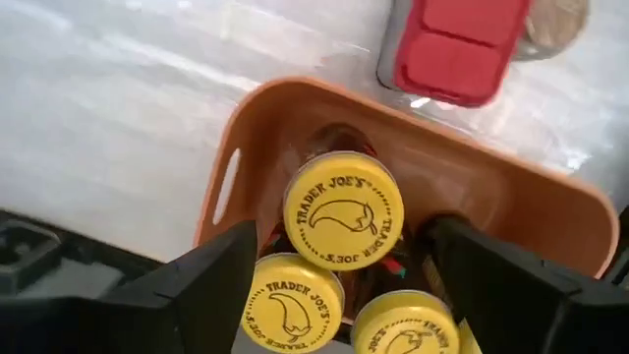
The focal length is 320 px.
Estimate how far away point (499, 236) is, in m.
0.237
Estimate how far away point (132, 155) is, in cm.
24.9
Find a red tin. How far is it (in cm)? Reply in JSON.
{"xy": [462, 44], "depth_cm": 13.7}
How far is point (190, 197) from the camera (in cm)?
25.7
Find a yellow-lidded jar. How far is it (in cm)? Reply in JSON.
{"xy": [343, 208], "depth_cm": 13.1}
